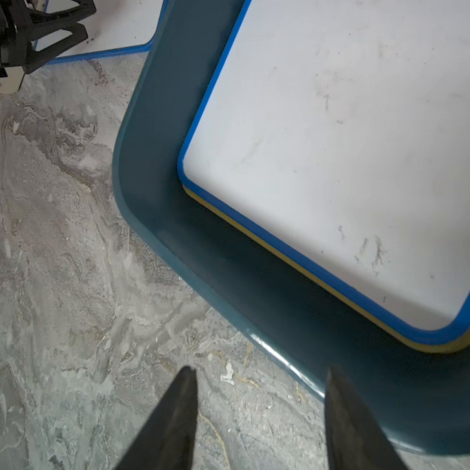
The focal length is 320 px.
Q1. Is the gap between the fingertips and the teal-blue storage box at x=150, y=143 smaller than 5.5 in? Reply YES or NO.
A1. NO.

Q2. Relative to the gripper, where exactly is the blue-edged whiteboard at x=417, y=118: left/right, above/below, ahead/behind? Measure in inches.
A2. 3.1 in right / 2.0 in up / 4.0 in forward.

